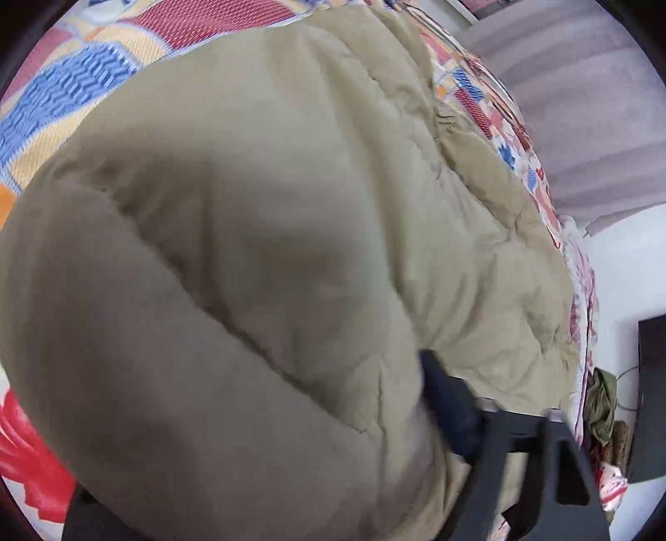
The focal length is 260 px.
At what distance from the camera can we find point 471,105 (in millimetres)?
279

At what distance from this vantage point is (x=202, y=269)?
2.67 inches

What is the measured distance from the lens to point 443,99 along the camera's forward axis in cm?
26.9

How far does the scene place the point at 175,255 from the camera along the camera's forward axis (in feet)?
0.213

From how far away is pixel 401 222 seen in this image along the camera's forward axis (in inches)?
4.63

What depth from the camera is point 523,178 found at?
454 millimetres

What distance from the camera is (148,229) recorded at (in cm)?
6.0

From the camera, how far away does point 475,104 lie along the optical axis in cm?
28.1

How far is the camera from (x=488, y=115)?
0.388 meters
